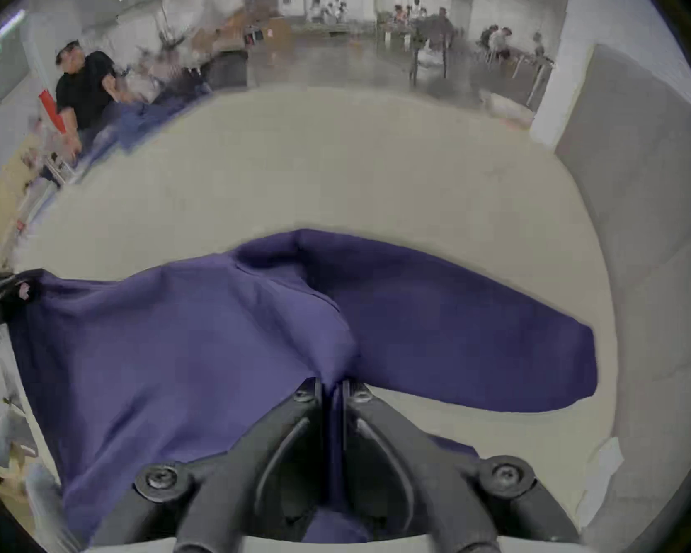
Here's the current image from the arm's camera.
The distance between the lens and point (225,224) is 291 millimetres.
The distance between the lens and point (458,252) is 262 millimetres.
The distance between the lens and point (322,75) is 2140 millimetres.
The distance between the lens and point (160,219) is 308 millimetres.
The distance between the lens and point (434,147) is 369 millimetres.
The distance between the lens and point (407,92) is 1787 millimetres.
